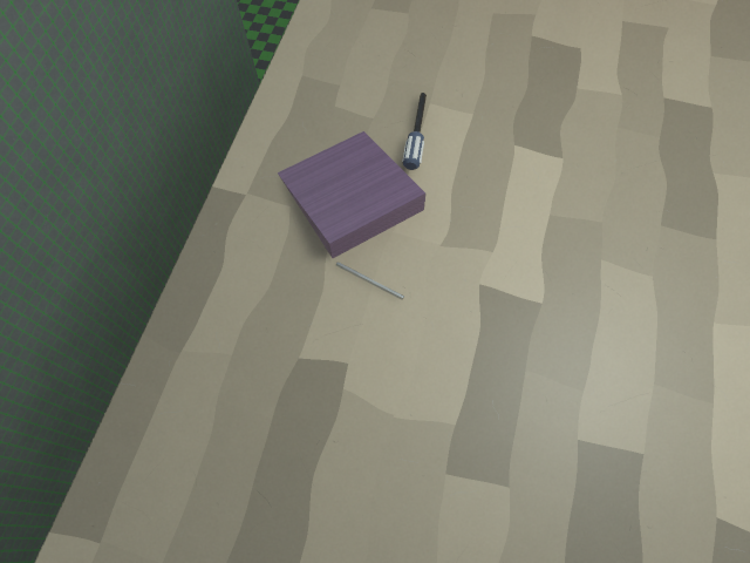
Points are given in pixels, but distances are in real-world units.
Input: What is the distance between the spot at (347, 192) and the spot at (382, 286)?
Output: 5 inches
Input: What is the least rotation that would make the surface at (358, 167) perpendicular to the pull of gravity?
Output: 14°
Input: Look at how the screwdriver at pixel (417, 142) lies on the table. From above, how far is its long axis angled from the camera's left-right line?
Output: 80°
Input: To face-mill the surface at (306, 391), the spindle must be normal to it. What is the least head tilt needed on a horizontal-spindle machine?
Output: 90°
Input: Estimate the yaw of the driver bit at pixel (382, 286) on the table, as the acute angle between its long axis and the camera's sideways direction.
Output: 30°
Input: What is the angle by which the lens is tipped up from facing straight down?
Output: 26°
